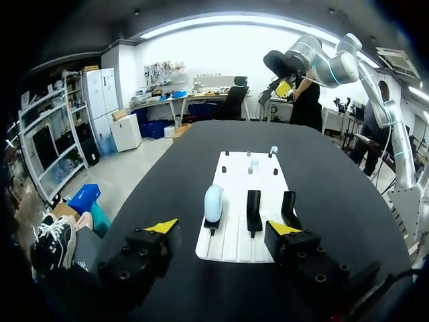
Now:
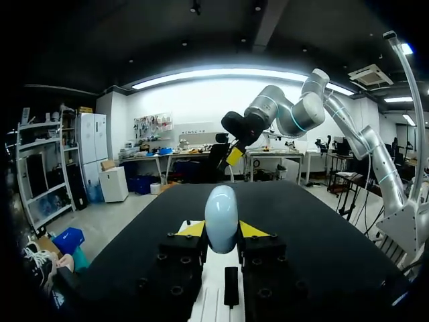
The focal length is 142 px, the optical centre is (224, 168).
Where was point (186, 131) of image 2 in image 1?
[201, 74]
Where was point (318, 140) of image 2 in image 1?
[337, 99]
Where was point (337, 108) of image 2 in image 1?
[366, 74]
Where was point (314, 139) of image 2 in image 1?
[333, 97]
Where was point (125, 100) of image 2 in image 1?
[132, 50]
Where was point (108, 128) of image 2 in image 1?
[116, 80]
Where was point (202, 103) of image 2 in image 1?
[219, 47]
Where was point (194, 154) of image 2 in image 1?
[210, 96]
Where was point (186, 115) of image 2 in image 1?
[201, 58]
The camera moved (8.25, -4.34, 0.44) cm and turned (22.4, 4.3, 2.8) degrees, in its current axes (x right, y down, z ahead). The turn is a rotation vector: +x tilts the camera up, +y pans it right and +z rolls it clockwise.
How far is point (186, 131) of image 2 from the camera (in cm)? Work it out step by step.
In image 1: (201, 74)
Lens distortion: too large to triangulate
Depth: about 305.4 cm
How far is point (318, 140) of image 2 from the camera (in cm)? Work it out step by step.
In image 1: (337, 99)
Lens distortion: too large to triangulate
Depth: about 254.8 cm
